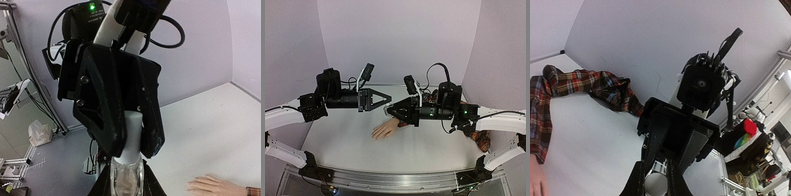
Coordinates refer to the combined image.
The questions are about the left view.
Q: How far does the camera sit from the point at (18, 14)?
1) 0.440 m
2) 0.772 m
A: 1
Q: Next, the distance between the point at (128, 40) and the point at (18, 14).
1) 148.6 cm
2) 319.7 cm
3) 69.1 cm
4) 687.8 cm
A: 3
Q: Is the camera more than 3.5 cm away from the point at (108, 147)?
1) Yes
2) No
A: 1
